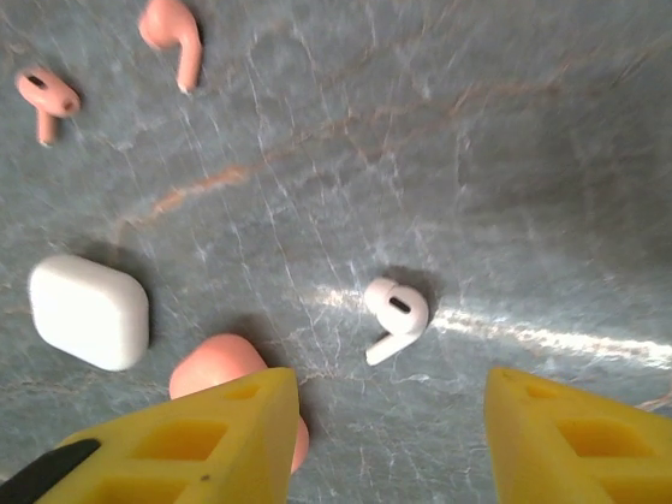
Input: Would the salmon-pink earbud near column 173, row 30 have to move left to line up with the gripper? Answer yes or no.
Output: no
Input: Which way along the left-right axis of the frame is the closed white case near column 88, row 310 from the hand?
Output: left
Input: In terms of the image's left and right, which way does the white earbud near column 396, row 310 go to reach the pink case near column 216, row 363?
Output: left
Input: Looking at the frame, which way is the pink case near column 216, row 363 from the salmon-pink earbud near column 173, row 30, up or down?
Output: down
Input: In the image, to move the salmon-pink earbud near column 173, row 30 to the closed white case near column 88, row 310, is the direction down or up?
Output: down
